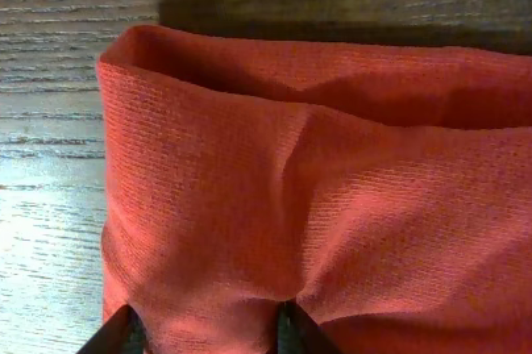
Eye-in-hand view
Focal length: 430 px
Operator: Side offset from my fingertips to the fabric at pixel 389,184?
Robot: right 1.4 in
